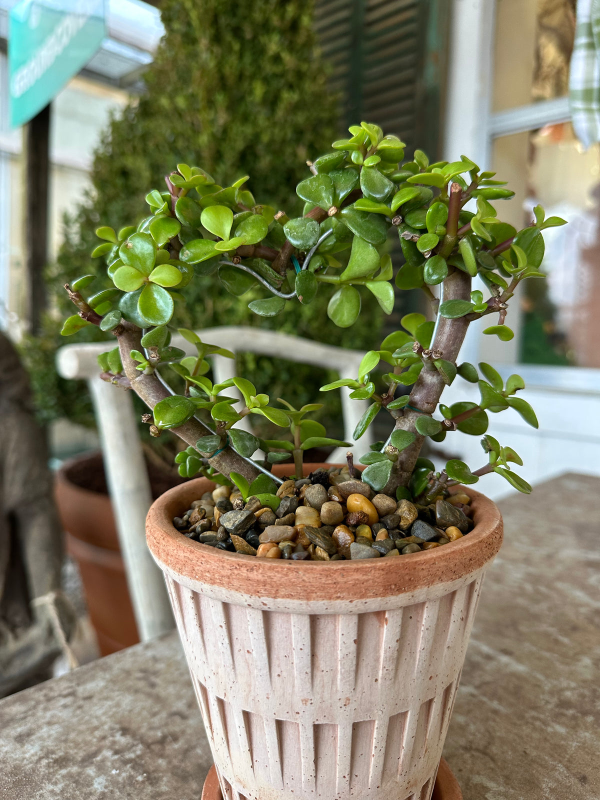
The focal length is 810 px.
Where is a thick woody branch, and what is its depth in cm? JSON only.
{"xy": [431, 379], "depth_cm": 37.2}
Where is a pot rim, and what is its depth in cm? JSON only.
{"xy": [311, 572], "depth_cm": 30.8}
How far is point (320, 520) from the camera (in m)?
0.35
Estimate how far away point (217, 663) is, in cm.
34.2
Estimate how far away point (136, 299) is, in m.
0.35
